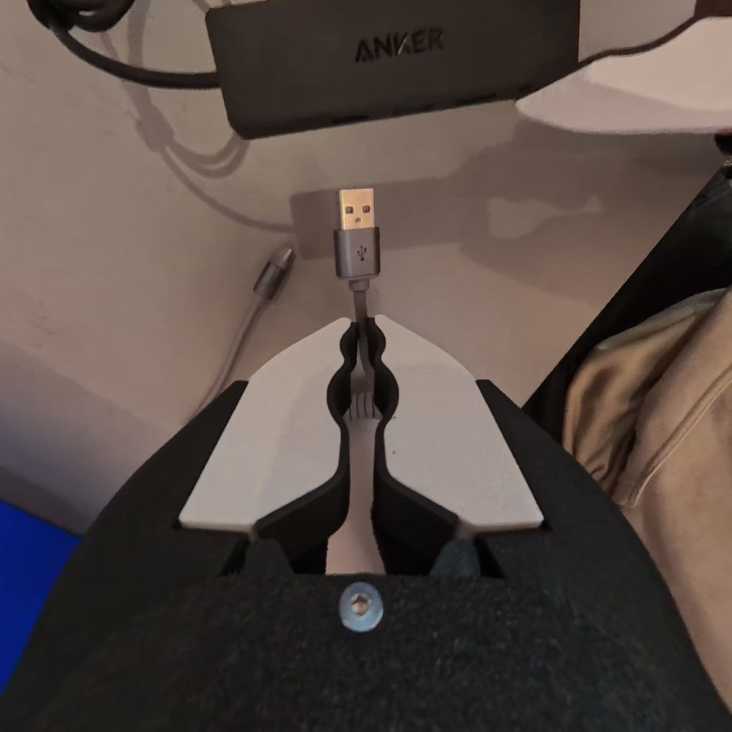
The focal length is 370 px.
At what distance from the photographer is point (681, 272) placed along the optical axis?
383 millimetres

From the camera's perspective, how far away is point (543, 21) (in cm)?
10.4

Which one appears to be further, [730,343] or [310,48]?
[730,343]

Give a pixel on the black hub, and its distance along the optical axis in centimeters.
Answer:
[393,50], 10.5 centimeters

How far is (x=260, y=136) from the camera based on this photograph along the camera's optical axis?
0.383ft

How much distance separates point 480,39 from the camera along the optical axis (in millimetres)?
105

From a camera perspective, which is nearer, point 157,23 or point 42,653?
point 42,653

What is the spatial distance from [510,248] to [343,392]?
0.557ft

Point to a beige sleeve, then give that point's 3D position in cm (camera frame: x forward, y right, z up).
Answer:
[690,457], at (31.7, 27.4, -7.6)

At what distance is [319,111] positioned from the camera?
111mm

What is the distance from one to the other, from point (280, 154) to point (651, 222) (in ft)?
0.73

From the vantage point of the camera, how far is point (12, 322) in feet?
0.67

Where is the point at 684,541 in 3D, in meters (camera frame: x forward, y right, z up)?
(0.309, 0.259, -0.142)

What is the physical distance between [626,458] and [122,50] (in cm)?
49.4

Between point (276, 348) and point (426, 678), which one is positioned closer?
point (426, 678)

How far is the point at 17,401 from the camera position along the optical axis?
0.22 meters

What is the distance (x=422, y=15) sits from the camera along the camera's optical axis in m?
0.10

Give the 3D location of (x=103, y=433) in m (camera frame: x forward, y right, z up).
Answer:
(0.229, -0.161, -0.041)

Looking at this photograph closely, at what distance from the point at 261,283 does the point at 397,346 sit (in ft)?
0.41
